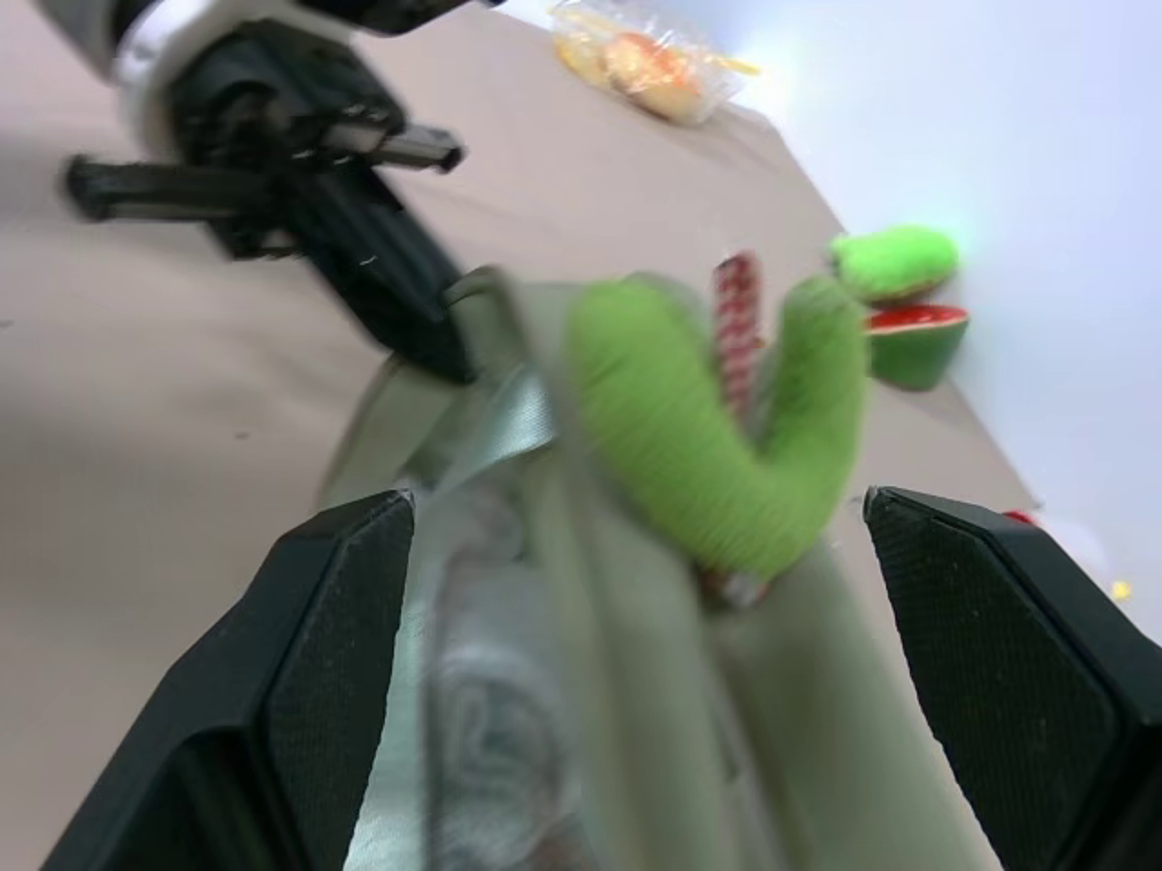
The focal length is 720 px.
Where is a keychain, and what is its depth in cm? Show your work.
Position in the image: (707, 436)
Endpoints: (588, 432), (860, 429)
Size in the image = sqrt((860 - 588)^2 + (432 - 429)^2) = 272 px
Physical size: about 5.3 cm
Depth = focal length * physical size / size in the image = 720 * 5.3 / 272 = 14.0 cm
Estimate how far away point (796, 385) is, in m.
0.137
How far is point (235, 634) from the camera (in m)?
0.065
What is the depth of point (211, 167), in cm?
17.8
